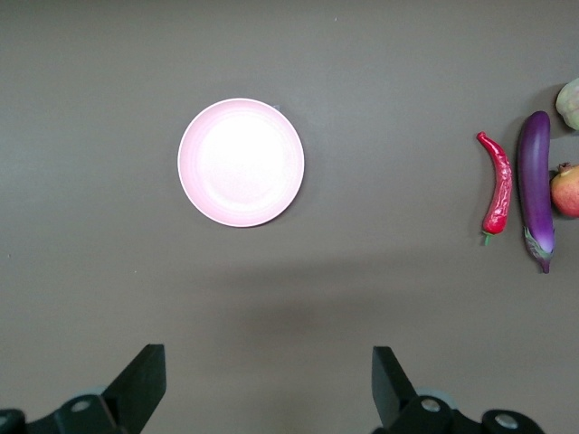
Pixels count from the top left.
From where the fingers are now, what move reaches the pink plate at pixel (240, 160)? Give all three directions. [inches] 2.9 in left, then 4.9 in up, then 16.1 in forward
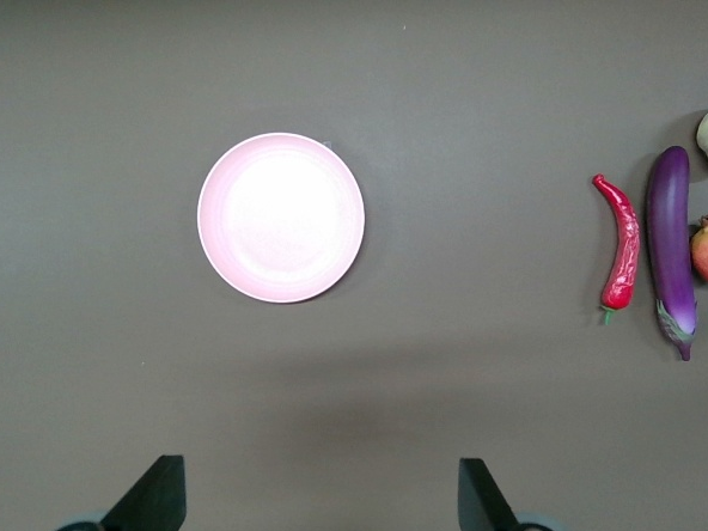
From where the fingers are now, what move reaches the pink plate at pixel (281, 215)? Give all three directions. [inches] 3.0 in left, then 4.7 in up, then 16.1 in forward
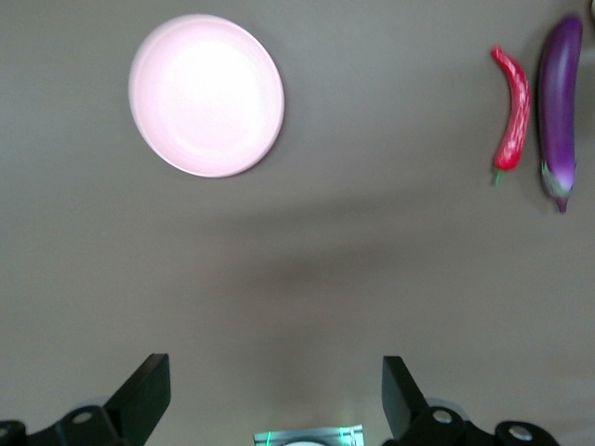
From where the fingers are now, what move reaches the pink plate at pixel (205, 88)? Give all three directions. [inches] 4.6 in left, then 8.6 in up, then 13.1 in forward
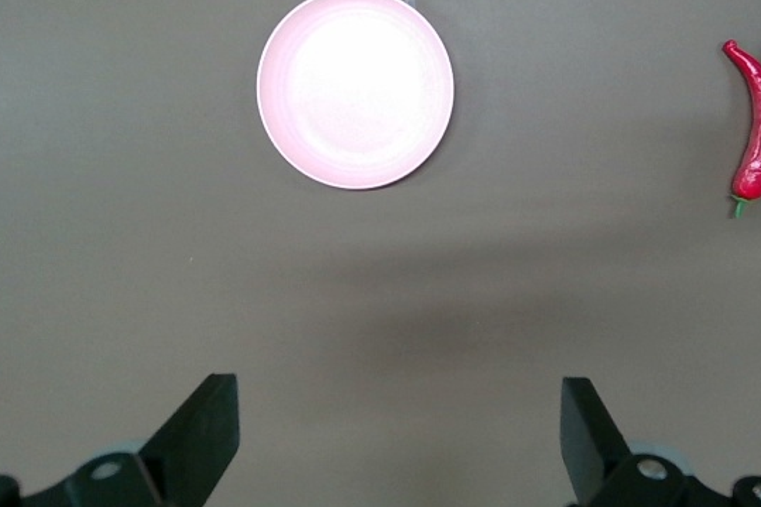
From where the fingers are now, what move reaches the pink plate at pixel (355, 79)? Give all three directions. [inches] 2.9 in left, then 5.1 in up, then 16.1 in forward
